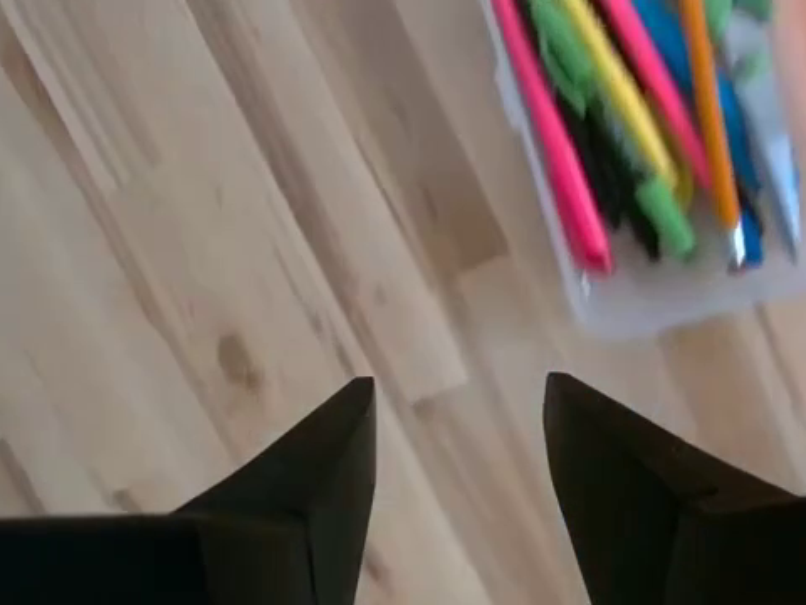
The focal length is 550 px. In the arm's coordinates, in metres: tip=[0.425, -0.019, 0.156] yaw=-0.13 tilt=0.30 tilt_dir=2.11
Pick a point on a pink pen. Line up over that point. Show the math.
Pink pen: pixel (573, 199)
Spot straight below the gripper: (491, 301)
Error right in the picture ≈ 0.035 m
Error up in the picture ≈ 0.048 m
Picture right, in the arm's axes = (cos(yaw), sin(yaw)) = (cos(-0.13), sin(-0.13)) = (0.992, -0.130)
Picture up, in the arm's axes = (-sin(yaw), cos(yaw)) = (0.130, 0.992)
Move = error right · picture right + error up · picture up = 0.035 · (0.992, -0.130) + 0.048 · (0.130, 0.992) = (0.041, 0.043) m
New position = tip + move = (0.425, -0.019) + (0.041, 0.043) = (0.466, 0.024) m
Distance to move = √(0.041² + 0.043²) = 0.059 m
Already lined up (within 0.02 m)? 0.059 ≥ 0.02, so no
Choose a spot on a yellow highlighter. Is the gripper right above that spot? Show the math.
Yellow highlighter: pixel (622, 89)
Spot straight below the gripper: (491, 301)
Error right in the picture ≈ 0.052 m
Error up in the picture ≈ 0.091 m
Picture right, in the arm's axes = (cos(yaw), sin(yaw)) = (cos(-0.13), sin(-0.13)) = (0.992, -0.130)
Picture up, in the arm's axes = (-sin(yaw), cos(yaw)) = (0.130, 0.992)
Move = error right · picture right + error up · picture up = 0.052 · (0.992, -0.130) + 0.091 · (0.130, 0.992) = (0.063, 0.084) m
New position = tip + move = (0.425, -0.019) + (0.063, 0.084) = (0.488, 0.065) m
Distance to move = √(0.063² + 0.084²) = 0.105 m
Lined up (within 0.02 m)? 0.105 ≥ 0.02, so no
